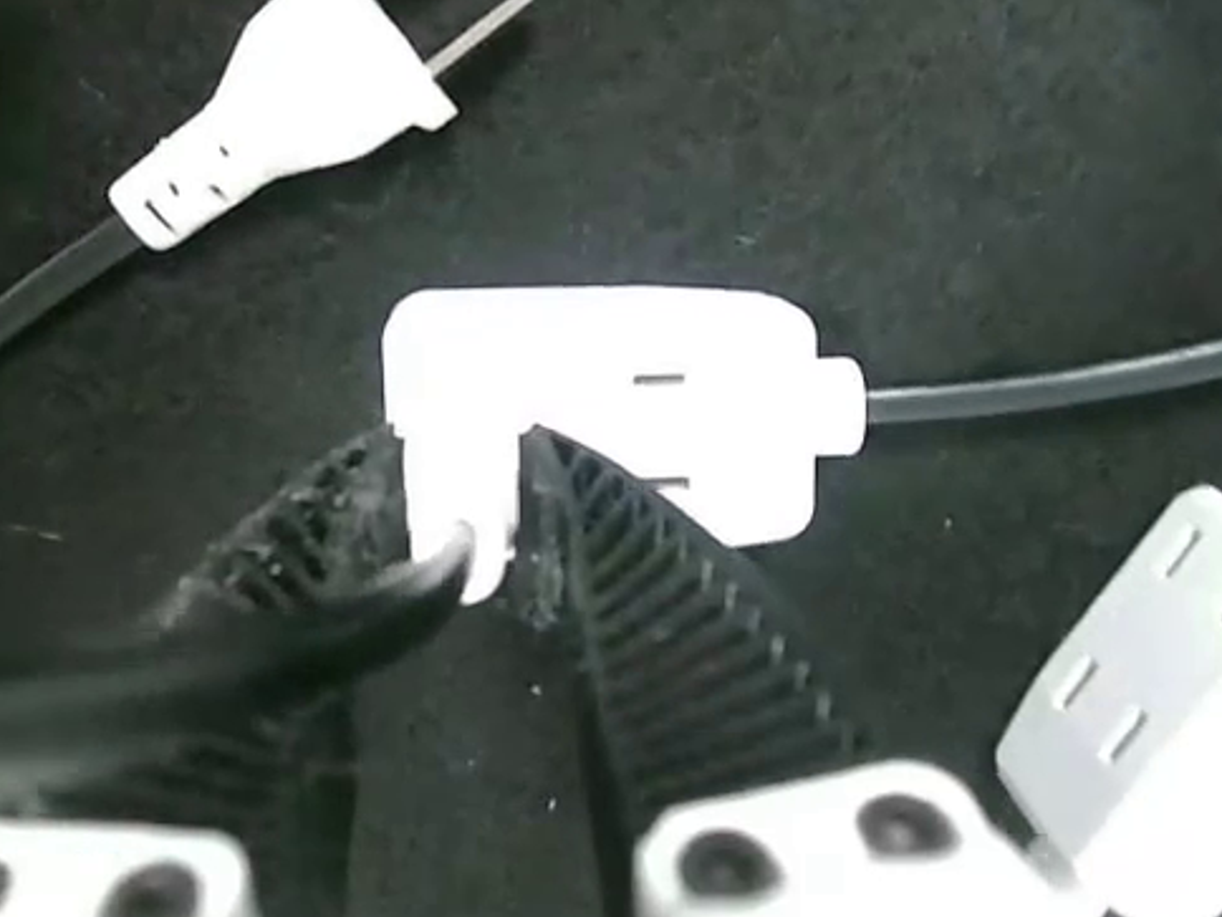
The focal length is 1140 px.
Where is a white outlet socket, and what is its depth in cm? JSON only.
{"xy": [602, 402], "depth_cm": 13.8}
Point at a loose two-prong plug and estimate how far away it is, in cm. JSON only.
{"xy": [301, 74], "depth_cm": 12.5}
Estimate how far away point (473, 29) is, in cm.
13.3
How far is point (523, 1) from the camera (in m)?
0.133
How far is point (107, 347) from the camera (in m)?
0.140
